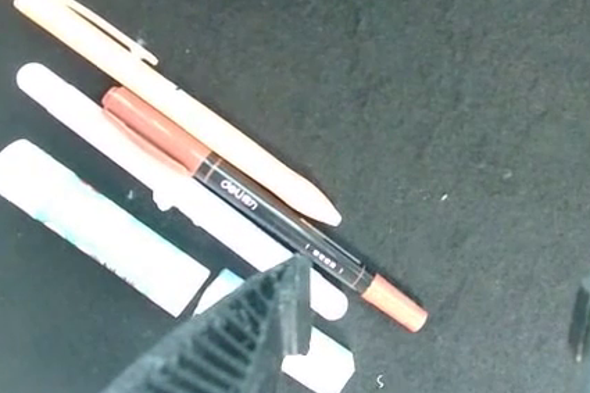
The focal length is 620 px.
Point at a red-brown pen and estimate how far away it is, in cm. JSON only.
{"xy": [124, 104], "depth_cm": 22.7}
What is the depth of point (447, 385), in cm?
25.1
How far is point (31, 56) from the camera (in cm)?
23.3
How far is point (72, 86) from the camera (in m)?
0.233
